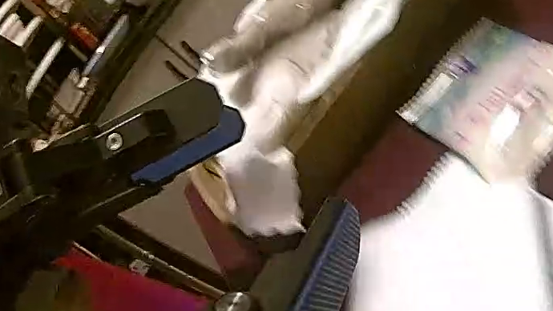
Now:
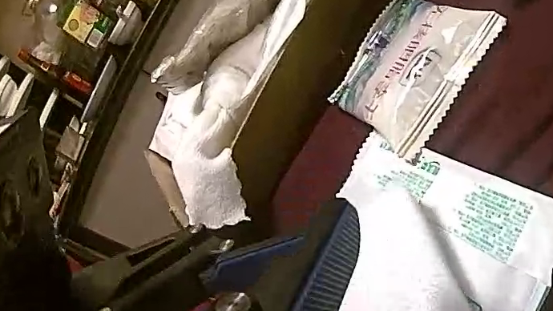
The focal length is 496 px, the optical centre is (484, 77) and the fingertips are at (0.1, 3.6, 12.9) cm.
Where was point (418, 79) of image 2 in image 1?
[524, 117]
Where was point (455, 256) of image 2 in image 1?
[550, 301]
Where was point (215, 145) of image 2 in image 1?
[270, 143]
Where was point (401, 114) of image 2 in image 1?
[504, 149]
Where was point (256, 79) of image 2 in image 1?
[323, 81]
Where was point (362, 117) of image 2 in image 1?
[449, 143]
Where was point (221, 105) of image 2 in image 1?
[276, 100]
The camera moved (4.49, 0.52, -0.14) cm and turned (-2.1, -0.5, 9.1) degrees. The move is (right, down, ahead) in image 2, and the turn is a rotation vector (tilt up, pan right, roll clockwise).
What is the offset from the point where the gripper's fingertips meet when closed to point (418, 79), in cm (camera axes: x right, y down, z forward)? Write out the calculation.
In image 1: (524, 117)
Lens distortion: small
Without the rotation = (524, 117) rotated by (2.1, 0.5, -9.1) degrees = (533, 92)
Disparity in x = 533 - 418 = 115 px
Pixels from centre = 533 - 484 = 49 px
Depth = (focal length * move right - pixels from centre * move ahead) / disparity = (496 * 4.49 - 49 * (-0.14)) / 115 = (2227.04 - (-6.86)) / 115 = 2233.9 / 115 = 19.4 cm
Right of the camera = (x - centre x) * depth / focal length = (418 - 484) * 19.4 / 496 = -2.6 cm
Down from the camera = (y - centre y) * depth / focal length = (79 - 77) * 19.4 / 496 = 0.1 cm
Offset = (right, down, depth) - fingertips = (-2.6, 0.1, 19.4) - (0.1, 3.6, 12.9) = (-2.7, -3.5, 6.5) cm
Would the fingertips close on that exact spot? no
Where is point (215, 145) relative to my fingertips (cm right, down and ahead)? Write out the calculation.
In image 1: (270, 143)
Lens distortion: too large to triangulate
Depth by eye: about 23.4 cm
Right of the camera: about -14.3 cm
Down from the camera: about 3.6 cm
Offset = (right, down, depth) - fingertips = (-14.3, 3.6, 23.4) - (0.1, 3.6, 12.9) = (-14.4, 0.0, 10.5) cm
Would the fingertips close on that exact spot? no
